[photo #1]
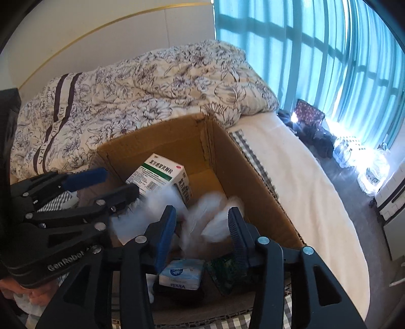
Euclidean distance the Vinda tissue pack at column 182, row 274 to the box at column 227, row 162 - 17.5 cm.
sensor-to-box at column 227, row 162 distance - 24.1 cm.
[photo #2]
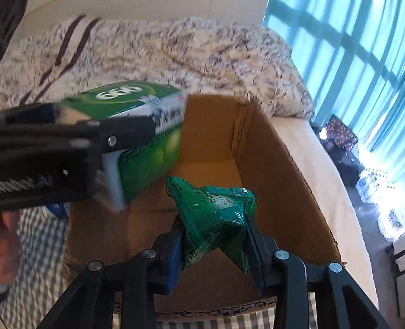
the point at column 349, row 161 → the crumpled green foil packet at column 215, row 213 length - 176.8 cm.
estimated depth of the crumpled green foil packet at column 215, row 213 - 9.9 cm.
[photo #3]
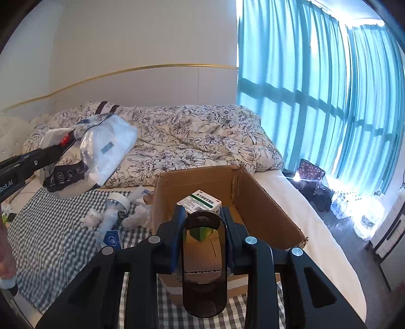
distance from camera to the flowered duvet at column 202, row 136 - 70.5 cm.
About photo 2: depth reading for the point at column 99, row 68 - 58.2 cm.
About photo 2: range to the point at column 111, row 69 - 56.2 cm.
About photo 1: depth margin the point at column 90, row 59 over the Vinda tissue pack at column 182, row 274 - 54.2 cm.
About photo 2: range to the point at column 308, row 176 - 36.7 cm.
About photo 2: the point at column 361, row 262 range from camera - 22.9 cm.
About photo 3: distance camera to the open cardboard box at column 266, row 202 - 29.7 cm.
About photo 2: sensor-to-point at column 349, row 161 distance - 127.9 cm.
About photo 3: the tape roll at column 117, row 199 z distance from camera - 40.7 cm.
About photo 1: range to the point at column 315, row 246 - 21.2 cm.
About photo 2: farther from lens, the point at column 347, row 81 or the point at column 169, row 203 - The point at column 347, row 81.
